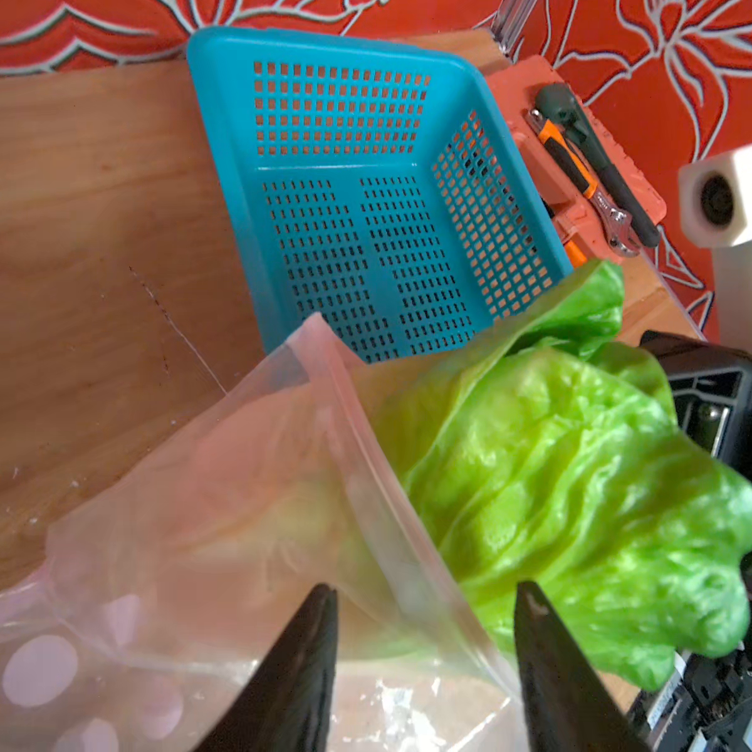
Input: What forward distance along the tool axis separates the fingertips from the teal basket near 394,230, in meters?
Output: 0.398 meters
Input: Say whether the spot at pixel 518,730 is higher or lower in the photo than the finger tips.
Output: Lower
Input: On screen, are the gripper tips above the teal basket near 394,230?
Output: No
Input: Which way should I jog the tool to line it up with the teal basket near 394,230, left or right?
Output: Left
